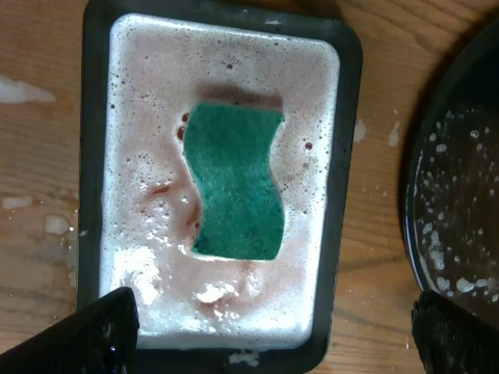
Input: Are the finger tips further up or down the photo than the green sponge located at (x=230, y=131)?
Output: down
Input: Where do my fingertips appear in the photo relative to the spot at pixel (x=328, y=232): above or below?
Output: below
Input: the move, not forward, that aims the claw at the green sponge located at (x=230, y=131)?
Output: left by 33mm / up by 1mm
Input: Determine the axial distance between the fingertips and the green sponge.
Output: ~169mm
